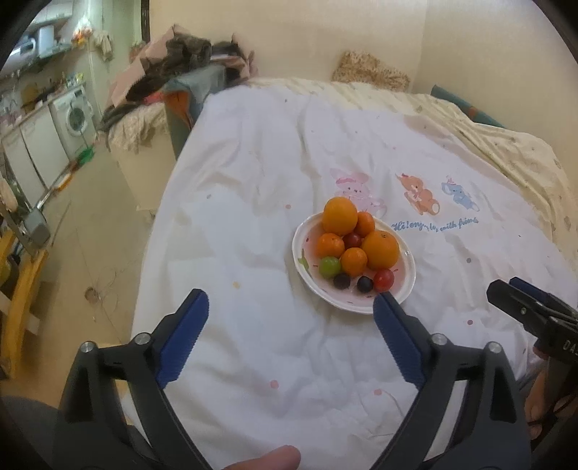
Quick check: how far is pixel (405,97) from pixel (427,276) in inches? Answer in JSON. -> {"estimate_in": 48.7}
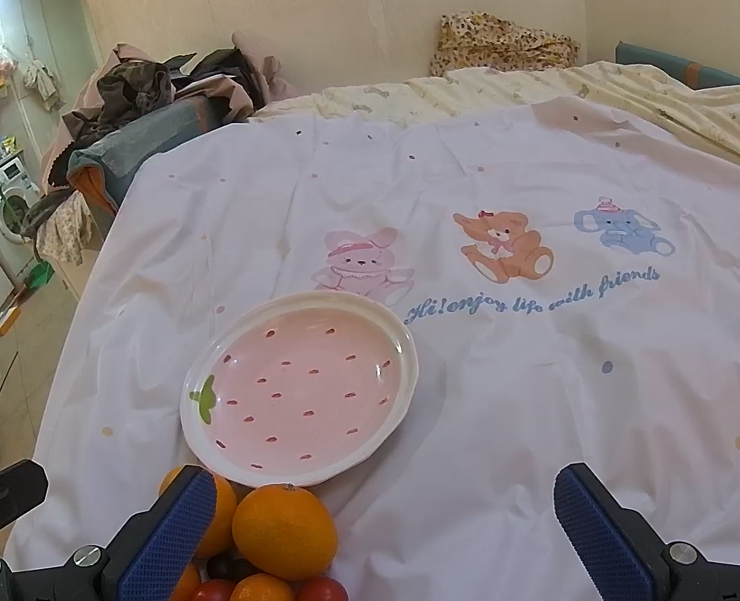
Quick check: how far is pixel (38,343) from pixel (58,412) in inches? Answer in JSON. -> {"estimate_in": 63.7}
